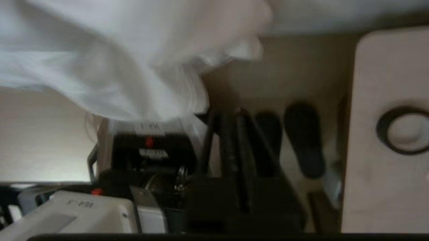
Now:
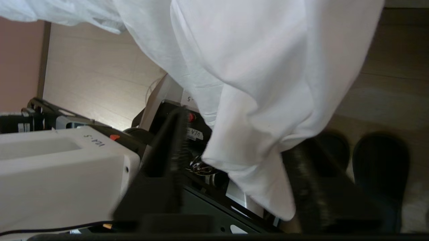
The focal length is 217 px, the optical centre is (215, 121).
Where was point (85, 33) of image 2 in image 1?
out of view
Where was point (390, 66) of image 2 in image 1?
[289, 52]
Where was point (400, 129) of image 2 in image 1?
[307, 96]
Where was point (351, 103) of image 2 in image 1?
[271, 86]
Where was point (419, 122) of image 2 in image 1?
[317, 87]
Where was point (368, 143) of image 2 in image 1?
[290, 112]
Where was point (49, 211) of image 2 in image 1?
out of view
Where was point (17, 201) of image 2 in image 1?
out of view
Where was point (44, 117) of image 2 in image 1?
out of view
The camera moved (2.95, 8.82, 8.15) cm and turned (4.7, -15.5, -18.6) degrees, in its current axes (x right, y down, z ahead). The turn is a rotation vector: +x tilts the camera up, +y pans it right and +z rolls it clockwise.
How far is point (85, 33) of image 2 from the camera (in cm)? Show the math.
In image 1: out of view, so can't triangulate
Estimated depth ≈ 143.6 cm
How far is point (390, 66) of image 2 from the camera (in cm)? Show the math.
In image 1: (289, 52)
Lens distortion: small
Without the rotation = (289, 52) rotated by (-4.7, 15.5, 18.6) degrees = (379, 103)
Disparity in y = 103 - 66 = 37 px
Pixels from centre = 103 - 121 = -18 px
Depth = (focal length · move down - pixels from centre · move ahead) / disparity = (217 · 8.82 - (-18) · 8.15) / 37 = (1913.94 - (-146.7)) / 37 = 2060.64 / 37 = 55.7 cm
